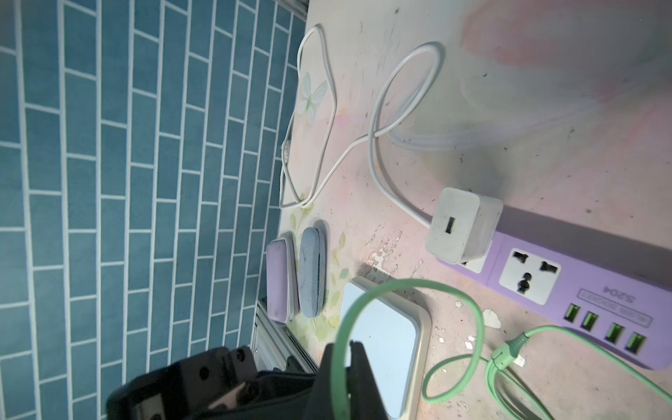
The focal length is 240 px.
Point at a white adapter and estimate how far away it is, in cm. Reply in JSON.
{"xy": [462, 226], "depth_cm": 18.3}
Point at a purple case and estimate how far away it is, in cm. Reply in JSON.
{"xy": [277, 280], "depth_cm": 53.2}
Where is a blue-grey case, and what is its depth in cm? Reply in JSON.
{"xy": [311, 270], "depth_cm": 43.2}
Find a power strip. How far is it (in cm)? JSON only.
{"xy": [581, 276], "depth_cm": 17.3}
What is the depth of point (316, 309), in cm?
43.7
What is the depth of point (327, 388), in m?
0.070
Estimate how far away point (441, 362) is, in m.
0.278
